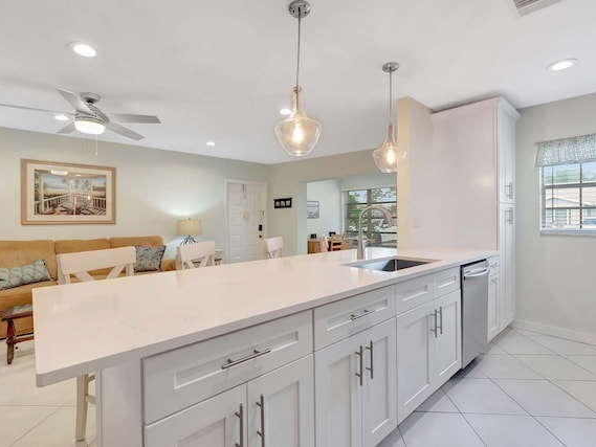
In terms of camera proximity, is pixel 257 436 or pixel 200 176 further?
pixel 200 176

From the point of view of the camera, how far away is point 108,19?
181cm

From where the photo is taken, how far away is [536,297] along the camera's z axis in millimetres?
3180

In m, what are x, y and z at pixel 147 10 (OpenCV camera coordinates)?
(-0.87, -1.23, 1.74)

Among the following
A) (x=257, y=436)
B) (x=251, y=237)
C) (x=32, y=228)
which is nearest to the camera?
(x=257, y=436)

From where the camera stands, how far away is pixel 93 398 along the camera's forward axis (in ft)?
4.99

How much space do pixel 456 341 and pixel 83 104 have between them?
3440 mm

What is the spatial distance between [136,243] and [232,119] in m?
2.48

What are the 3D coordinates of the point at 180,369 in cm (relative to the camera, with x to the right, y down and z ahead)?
(-32, 39, 81)

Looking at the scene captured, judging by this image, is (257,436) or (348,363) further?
(348,363)

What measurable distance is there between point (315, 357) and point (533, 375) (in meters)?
2.16

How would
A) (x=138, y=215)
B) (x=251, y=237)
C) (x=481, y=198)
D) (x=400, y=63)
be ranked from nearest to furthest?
(x=400, y=63), (x=481, y=198), (x=138, y=215), (x=251, y=237)

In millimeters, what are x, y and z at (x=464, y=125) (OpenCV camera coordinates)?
(1712, -1010, 3077)

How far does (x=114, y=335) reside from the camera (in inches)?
31.4

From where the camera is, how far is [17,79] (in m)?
2.54

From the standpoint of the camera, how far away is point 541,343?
2864 millimetres

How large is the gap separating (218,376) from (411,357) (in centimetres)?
119

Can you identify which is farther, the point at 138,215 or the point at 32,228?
the point at 138,215

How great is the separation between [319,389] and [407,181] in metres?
2.29

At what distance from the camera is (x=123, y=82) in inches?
103

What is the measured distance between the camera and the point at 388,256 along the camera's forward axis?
2356 mm

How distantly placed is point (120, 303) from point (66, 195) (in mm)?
4169

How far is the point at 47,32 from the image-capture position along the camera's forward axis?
6.33 ft
